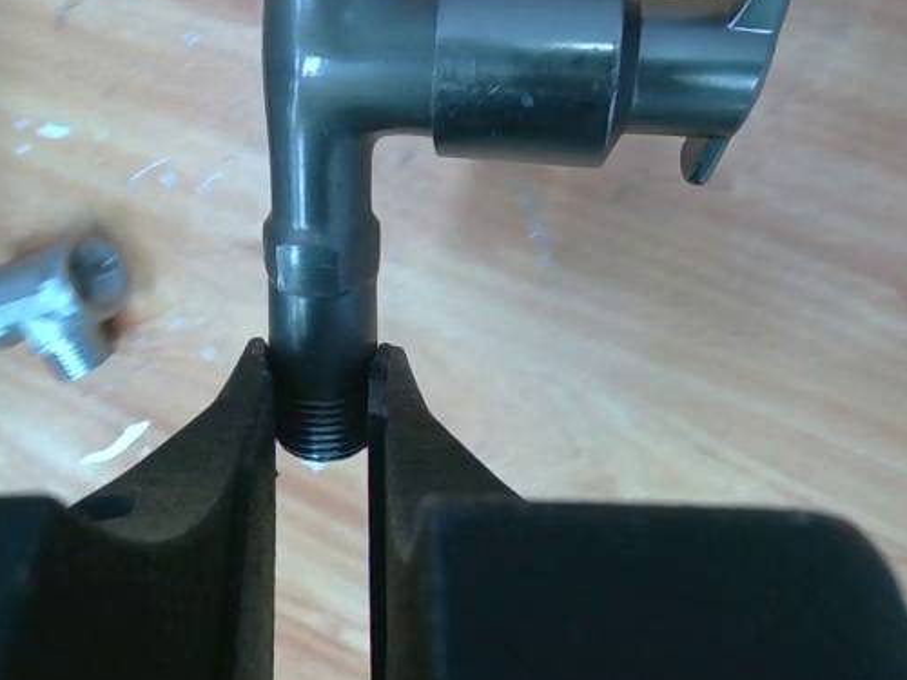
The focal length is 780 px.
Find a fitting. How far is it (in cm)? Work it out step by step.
Position in the image: (39, 301)
Edge pixels: (29, 254), (69, 380)
Size in the image = sqrt((69 - 29)^2 + (380 - 254)^2) = 132 px
Physical size ≈ 4.0 cm
Depth = focal length * physical size / size in the image = 780 * 4.0 / 132 = 23.6 cm
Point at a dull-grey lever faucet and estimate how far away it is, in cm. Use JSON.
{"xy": [519, 58], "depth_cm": 10.0}
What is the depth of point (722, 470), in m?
0.20
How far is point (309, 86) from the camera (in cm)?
11.0
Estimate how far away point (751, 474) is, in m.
0.20
